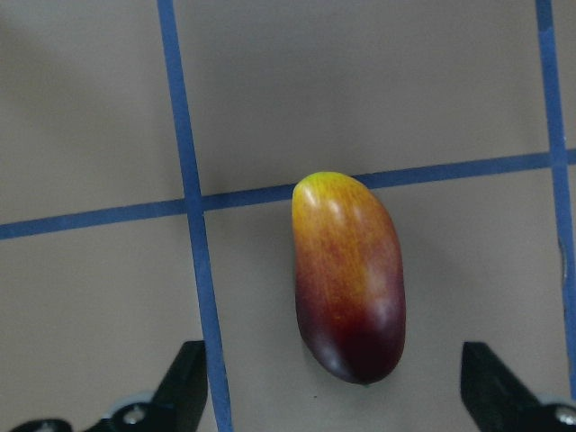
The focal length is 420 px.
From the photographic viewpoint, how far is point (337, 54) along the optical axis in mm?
260

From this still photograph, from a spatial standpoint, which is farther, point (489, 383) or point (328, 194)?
point (328, 194)

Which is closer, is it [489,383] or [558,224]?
[489,383]

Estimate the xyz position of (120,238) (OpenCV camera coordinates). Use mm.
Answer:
(-108, 13, 265)

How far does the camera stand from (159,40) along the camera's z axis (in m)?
0.26

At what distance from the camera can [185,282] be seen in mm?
267

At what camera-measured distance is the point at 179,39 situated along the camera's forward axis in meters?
0.26

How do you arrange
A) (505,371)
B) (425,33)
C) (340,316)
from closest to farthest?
(505,371), (340,316), (425,33)

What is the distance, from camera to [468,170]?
0.26 meters

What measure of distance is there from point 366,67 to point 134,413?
22.9cm

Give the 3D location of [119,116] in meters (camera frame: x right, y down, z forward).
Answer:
(-0.107, -0.063, 0.262)

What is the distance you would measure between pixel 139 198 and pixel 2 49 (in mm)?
126

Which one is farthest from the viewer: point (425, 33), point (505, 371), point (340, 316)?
point (425, 33)

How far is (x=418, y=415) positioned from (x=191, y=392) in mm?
197

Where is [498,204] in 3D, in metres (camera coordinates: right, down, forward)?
(0.131, -0.008, 0.264)

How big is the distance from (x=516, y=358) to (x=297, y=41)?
9.64 inches

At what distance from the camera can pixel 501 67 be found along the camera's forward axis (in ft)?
0.85

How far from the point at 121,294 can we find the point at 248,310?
0.08 m

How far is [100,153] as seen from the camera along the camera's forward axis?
0.862 feet

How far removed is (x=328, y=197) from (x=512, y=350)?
16.3 cm

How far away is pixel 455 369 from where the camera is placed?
269mm

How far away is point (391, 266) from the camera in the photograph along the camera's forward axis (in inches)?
8.65
